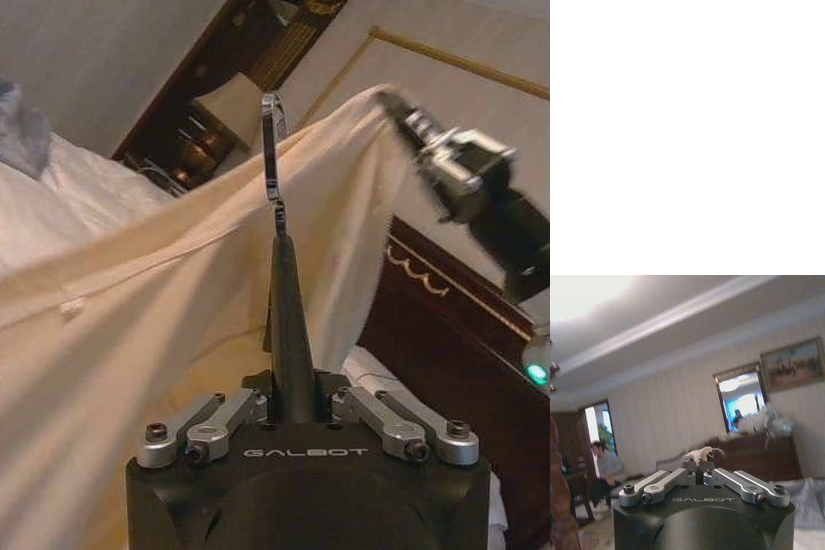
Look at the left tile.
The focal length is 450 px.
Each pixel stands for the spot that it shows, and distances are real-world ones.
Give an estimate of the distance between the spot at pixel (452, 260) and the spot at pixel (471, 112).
Approximately 0.76 m.
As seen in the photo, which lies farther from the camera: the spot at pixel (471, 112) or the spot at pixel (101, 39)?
The spot at pixel (101, 39).
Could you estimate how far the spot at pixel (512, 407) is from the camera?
Approximately 1.61 m.
